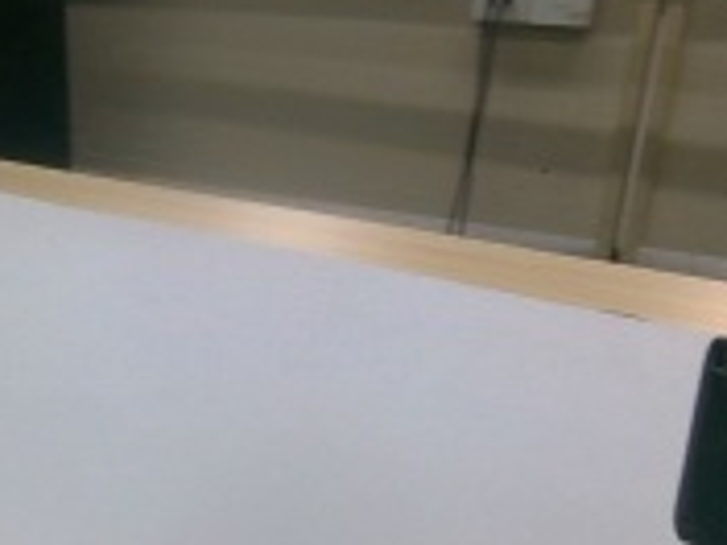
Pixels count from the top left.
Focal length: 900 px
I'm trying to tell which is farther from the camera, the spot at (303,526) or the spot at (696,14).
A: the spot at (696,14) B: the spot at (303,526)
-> A
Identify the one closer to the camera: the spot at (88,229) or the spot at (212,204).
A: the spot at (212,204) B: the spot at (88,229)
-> B
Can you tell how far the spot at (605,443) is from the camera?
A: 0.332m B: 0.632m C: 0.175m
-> A
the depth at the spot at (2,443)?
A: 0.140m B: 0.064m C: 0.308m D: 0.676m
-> C
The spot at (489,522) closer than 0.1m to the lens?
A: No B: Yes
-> A
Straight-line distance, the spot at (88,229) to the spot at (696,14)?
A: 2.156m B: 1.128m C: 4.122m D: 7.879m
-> B
